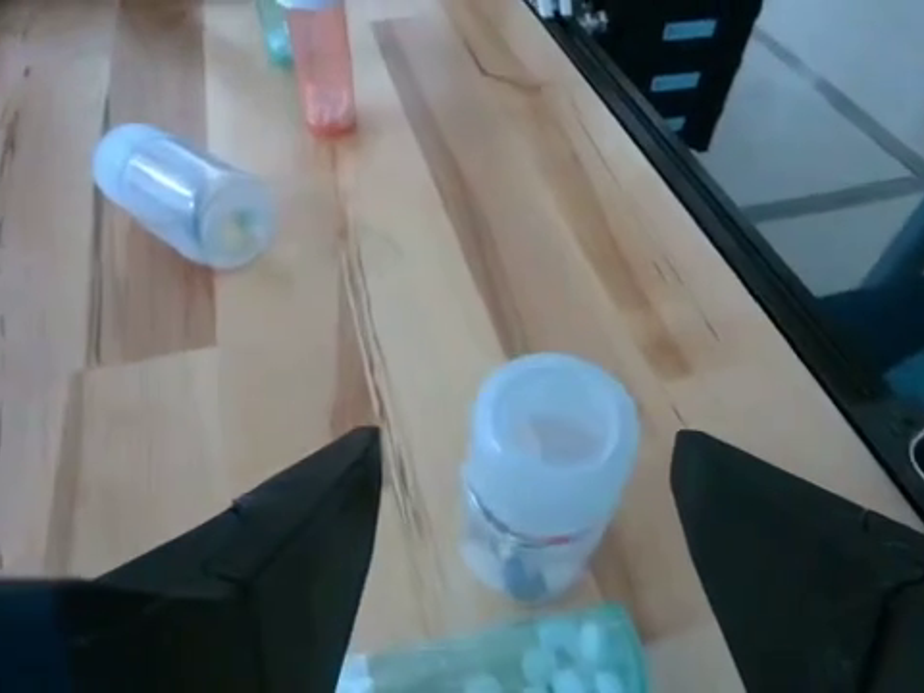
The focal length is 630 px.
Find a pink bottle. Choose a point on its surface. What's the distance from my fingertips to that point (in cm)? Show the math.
Where the fingertips would meet: pixel (541, 461), depth ≈ 11.0 cm
Pink bottle: pixel (318, 35), depth ≈ 23.6 cm
Forward = object depth − fingertip depth = 23.6 − 11.0 = 12.6 cm
Right of the fingertips ≈ -7.3 cm
Down from the fingertips ≈ -14.0 cm
Straight-line distance = √(forward² + right² + down²) = √(12.6² + (-7.3)² + (-14.0)²) = 20.2 cm
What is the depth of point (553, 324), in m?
0.210
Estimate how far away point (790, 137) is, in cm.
171.0
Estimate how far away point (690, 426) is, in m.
0.187
